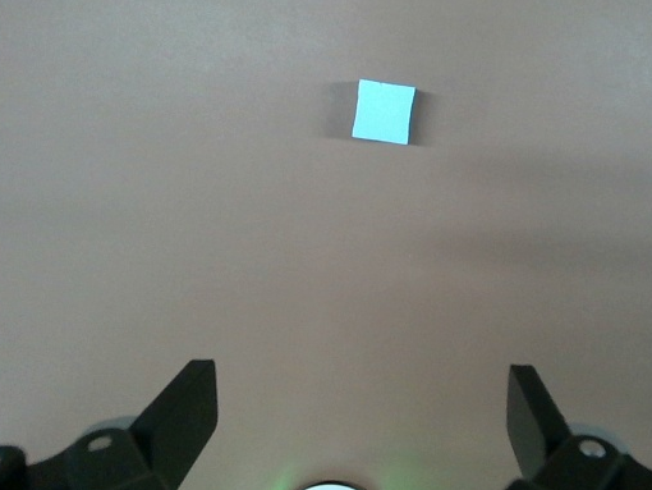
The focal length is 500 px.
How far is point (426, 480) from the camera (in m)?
0.68
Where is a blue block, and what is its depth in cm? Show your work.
Pixel: (385, 104)
Edges: (380, 141), (387, 84)
Size in the image = √((387 - 380)² + (141 - 84)²) = 57 px
True size ≈ 5.9 cm
Depth = focal length × true size / size in the image = 500 × 5.9 / 57 = 51.8 cm
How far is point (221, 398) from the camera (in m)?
0.65
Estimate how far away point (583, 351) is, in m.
0.64
